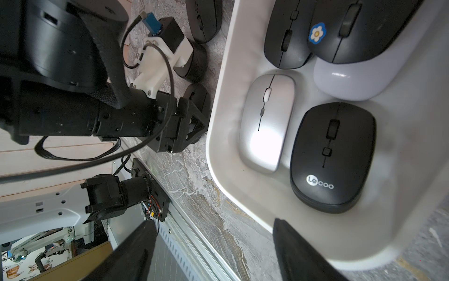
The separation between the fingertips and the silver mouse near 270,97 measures 133 millimeters.
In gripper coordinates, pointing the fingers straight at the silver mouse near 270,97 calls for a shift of 58 millimeters right and 48 millimeters up.
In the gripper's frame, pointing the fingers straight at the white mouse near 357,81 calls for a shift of 117 millimeters right and 69 millimeters up.
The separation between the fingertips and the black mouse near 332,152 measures 114 millimeters.
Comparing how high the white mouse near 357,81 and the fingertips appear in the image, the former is higher.
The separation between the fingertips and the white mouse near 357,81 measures 155 millimeters.
